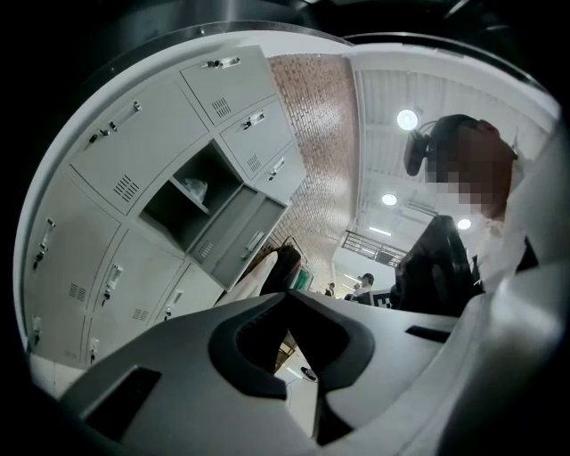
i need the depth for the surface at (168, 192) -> 64.8 cm
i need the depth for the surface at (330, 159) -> 218.0 cm
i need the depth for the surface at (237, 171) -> 58.2 cm
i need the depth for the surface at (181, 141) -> 35.4 cm
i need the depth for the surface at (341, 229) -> 428.7 cm
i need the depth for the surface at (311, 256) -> 289.3 cm
